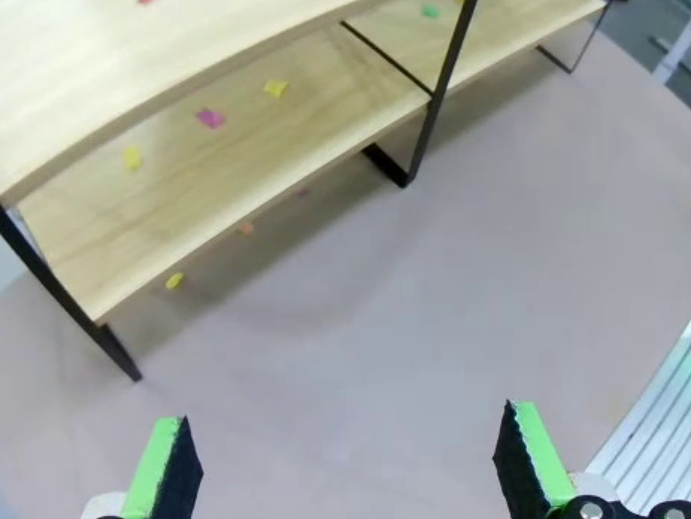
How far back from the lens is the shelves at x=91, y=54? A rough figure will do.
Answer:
It's roughly 296 mm from the lens.
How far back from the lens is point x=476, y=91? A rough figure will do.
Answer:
It's roughly 788 mm from the lens.
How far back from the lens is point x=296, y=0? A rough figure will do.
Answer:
It's roughly 333 mm from the lens.
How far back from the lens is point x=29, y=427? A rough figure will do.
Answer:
It's roughly 503 mm from the lens.
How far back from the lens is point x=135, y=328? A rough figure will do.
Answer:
It's roughly 569 mm from the lens.
